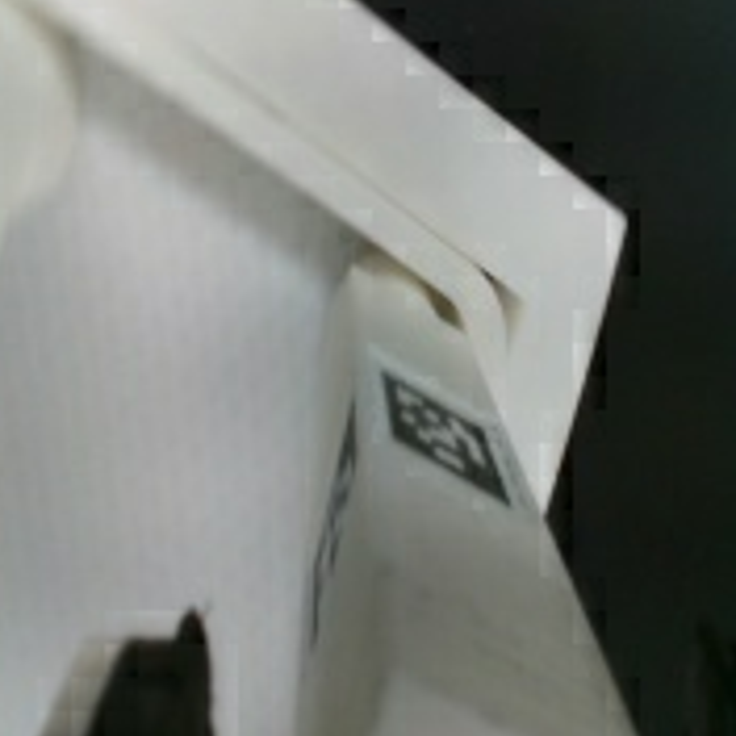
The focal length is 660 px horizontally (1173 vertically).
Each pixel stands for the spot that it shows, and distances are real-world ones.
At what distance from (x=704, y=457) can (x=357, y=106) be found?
0.13 m

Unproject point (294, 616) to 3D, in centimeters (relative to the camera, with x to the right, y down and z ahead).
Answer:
(-2.2, 4.2, 20.4)

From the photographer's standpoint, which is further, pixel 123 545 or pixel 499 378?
pixel 123 545

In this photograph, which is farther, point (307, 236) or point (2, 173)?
point (307, 236)

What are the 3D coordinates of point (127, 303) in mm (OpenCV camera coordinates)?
(-66, -10, 187)

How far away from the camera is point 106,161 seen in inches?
7.12

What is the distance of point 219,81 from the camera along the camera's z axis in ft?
0.51

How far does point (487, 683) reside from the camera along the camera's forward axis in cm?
7.0

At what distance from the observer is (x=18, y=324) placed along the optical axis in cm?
18.6

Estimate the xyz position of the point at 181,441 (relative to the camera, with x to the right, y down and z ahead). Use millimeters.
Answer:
(-53, 12, 194)

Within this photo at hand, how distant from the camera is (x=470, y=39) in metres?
0.18

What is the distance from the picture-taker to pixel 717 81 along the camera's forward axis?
188 mm

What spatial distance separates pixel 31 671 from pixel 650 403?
0.626ft

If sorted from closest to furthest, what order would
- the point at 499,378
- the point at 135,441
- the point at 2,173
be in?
the point at 2,173 → the point at 499,378 → the point at 135,441

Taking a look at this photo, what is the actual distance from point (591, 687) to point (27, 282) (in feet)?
0.53

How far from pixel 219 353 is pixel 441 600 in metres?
0.12

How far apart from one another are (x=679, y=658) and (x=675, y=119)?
0.10 meters

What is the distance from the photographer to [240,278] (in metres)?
0.19

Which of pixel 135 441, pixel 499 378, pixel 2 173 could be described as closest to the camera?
pixel 2 173

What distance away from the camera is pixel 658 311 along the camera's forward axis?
198 millimetres

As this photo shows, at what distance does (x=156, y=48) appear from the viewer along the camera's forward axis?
0.500 ft

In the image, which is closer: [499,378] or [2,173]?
[2,173]
